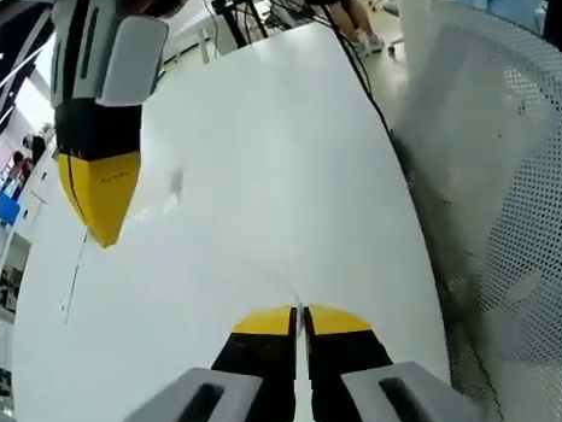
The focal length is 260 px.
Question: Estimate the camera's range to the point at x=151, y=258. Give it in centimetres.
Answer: 31.1cm

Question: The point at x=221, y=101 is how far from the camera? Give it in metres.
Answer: 0.467m

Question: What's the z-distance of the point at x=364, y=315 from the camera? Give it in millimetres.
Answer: 185mm

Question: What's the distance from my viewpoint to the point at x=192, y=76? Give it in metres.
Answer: 0.650m

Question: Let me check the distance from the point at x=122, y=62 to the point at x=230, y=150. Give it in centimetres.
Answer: 30.8cm

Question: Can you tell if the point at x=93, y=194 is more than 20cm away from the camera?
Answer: no

